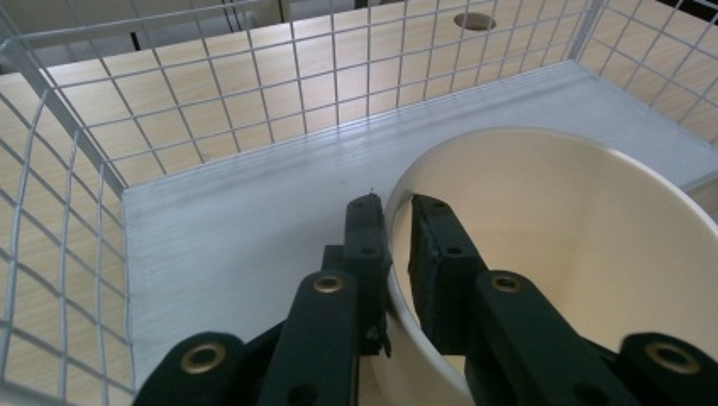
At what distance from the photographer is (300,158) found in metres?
0.258

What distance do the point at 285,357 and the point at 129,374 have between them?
15.5 centimetres

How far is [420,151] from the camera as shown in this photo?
264 millimetres

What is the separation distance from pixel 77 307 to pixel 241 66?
28.4cm

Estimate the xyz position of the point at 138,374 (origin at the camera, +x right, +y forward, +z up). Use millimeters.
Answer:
(-100, 165, -78)

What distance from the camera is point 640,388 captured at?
0.054m

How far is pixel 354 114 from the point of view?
305 millimetres

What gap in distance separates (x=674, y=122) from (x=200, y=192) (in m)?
0.360

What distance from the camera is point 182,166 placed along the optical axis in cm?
27.1

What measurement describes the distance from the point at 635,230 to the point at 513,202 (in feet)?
0.157

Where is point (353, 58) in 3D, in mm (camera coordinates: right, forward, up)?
(-6, 371, 147)

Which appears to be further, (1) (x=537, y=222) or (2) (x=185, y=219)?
(2) (x=185, y=219)

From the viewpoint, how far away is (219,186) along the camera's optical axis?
23.9 cm

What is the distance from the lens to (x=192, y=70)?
0.362 metres

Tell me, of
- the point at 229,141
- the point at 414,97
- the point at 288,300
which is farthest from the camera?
the point at 414,97

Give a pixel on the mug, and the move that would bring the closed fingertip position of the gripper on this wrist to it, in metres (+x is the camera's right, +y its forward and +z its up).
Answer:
[541,254], offset (0.079, 0.065, -0.018)

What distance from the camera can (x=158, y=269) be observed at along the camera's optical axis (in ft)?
0.656

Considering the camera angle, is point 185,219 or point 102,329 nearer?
point 102,329
